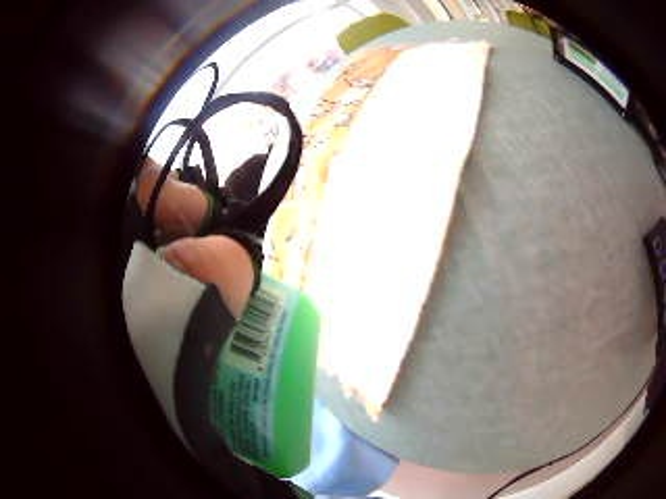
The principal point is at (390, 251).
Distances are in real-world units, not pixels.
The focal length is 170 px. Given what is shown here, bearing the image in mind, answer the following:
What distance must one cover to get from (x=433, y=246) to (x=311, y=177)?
16.5cm

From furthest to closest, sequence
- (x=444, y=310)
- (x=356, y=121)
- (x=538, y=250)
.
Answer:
(x=356, y=121) > (x=444, y=310) > (x=538, y=250)

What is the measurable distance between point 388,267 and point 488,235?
0.237 feet

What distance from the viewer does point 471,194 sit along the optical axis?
10.1 centimetres

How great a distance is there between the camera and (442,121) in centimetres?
10.5

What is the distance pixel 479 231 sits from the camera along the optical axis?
9.8 centimetres

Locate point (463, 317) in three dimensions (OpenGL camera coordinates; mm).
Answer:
(48, -43, -101)

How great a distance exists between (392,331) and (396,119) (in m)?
0.18

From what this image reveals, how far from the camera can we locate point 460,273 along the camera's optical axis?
0.10m

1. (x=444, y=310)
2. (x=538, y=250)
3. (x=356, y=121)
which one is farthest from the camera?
(x=356, y=121)

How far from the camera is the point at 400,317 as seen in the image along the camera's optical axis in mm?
116

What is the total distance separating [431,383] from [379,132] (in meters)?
0.23

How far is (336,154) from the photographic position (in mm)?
163

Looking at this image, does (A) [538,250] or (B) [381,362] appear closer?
(A) [538,250]

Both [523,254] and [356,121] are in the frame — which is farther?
[356,121]

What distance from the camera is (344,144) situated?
0.521ft

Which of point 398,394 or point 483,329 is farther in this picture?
point 398,394

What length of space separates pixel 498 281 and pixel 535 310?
0.03 meters

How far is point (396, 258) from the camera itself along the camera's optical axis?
121 mm

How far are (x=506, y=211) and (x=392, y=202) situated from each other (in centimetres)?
8.1

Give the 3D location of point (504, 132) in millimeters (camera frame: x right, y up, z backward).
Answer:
(85, 89, -86)

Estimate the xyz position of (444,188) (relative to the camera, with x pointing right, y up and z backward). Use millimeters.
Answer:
(35, 42, -104)

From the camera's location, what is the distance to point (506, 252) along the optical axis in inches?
3.48
